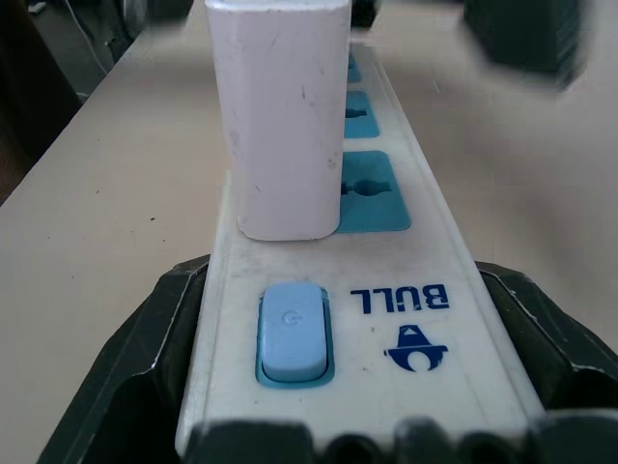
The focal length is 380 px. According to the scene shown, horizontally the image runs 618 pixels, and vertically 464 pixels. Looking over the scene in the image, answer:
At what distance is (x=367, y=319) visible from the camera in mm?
69

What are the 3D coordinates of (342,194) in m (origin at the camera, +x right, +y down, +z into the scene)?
(0.009, -0.009, 0.090)

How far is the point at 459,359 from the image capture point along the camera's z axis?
0.063 meters

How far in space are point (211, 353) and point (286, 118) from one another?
42 millimetres

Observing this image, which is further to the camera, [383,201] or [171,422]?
[383,201]

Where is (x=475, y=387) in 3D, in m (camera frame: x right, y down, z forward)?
(0.027, 0.025, 0.060)

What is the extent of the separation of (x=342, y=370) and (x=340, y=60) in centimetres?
5.2

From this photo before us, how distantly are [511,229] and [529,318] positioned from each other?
0.085m

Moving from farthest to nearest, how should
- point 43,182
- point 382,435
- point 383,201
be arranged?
point 43,182 → point 383,201 → point 382,435

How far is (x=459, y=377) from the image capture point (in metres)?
0.061

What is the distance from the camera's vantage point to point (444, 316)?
68 mm

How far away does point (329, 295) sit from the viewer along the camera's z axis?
7.2cm

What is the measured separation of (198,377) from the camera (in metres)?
0.062

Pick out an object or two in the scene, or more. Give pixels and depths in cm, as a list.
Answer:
- charger (281, 116): 6.7 cm
- switch (292, 332): 6.4 cm

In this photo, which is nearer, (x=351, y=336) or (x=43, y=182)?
(x=351, y=336)

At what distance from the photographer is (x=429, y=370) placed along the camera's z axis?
0.062 m

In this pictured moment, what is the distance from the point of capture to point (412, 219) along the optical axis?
8.4cm
